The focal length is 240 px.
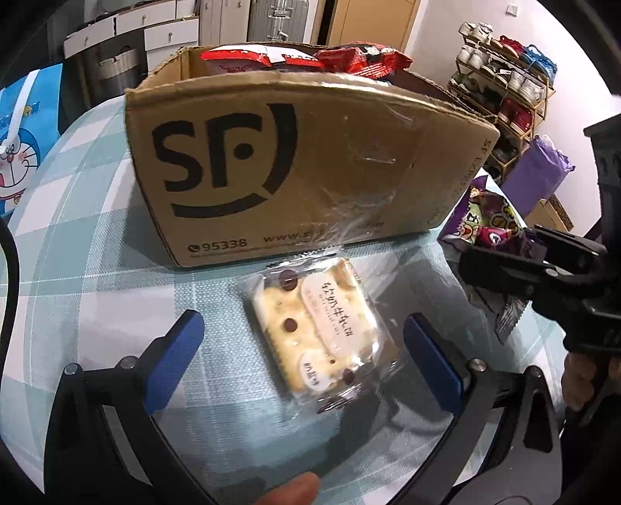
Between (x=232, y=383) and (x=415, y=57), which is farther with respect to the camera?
(x=415, y=57)

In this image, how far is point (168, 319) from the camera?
14.6cm

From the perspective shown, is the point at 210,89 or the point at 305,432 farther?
the point at 305,432

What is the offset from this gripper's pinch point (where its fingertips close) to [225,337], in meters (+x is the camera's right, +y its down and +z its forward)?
(-0.052, 0.028, 0.015)

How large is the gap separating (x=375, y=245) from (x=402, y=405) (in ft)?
0.449

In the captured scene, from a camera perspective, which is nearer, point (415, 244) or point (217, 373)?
point (217, 373)

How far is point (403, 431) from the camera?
0.115 m

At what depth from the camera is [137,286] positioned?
0.154 meters

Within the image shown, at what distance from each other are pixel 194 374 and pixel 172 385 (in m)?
0.064

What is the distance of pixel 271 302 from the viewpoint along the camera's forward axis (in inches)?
5.64

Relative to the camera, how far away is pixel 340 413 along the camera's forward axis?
0.123 meters

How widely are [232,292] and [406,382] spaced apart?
0.143 metres

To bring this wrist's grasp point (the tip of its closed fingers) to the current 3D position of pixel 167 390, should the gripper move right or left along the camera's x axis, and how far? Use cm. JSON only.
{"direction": "left", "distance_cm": 5.3}

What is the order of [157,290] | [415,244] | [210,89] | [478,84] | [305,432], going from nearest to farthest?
1. [210,89]
2. [305,432]
3. [157,290]
4. [415,244]
5. [478,84]

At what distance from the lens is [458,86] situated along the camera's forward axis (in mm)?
1501

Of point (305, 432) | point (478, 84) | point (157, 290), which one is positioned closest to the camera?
point (305, 432)

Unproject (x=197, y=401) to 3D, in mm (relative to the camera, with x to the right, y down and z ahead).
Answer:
(-67, 102, 118)

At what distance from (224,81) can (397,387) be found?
198 mm

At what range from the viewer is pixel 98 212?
0.599 feet

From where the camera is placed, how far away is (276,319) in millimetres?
138

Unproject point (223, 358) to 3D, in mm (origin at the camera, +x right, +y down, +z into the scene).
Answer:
(-52, 75, 137)

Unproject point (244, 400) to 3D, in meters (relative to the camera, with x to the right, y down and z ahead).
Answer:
(-0.037, 0.098, 0.123)

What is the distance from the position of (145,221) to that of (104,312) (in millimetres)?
93

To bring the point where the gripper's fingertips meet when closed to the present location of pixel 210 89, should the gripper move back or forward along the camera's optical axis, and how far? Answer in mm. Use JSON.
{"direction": "back", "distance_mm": 60}

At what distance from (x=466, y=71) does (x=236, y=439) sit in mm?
2735

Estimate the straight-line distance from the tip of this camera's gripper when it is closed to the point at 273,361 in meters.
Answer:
0.046

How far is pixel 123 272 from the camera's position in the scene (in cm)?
15.7
